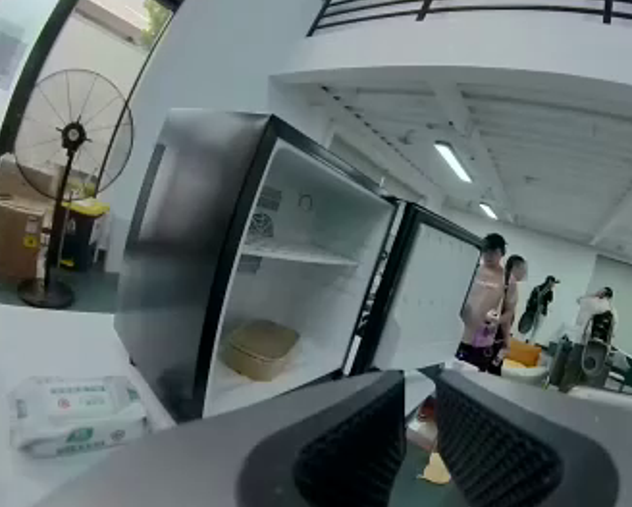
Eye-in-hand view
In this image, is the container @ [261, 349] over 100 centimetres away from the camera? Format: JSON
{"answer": false}
